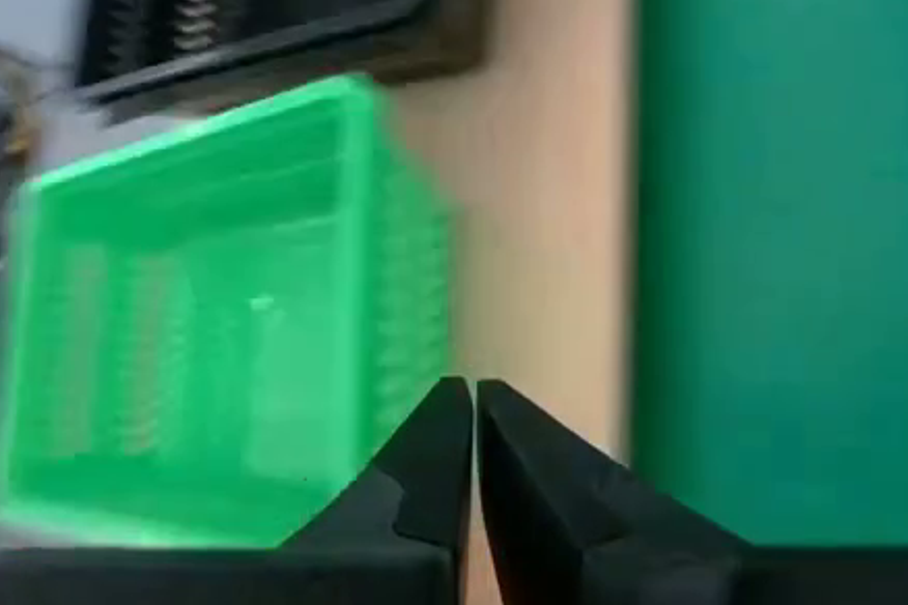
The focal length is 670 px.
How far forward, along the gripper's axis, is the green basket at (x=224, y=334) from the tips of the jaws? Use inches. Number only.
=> 5.1
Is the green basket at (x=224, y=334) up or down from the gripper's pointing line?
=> down
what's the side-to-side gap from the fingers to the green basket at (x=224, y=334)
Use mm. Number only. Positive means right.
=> -79
